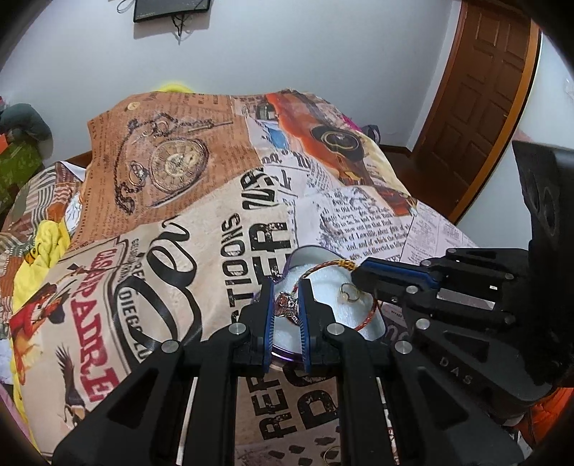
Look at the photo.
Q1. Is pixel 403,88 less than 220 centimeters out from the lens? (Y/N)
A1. Y

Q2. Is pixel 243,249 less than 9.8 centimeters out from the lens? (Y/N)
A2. N

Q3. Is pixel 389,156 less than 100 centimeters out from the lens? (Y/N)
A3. N

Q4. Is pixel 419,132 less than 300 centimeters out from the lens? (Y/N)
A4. Y

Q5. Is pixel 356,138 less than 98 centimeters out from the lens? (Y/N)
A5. Y

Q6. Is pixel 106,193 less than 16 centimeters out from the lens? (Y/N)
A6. N

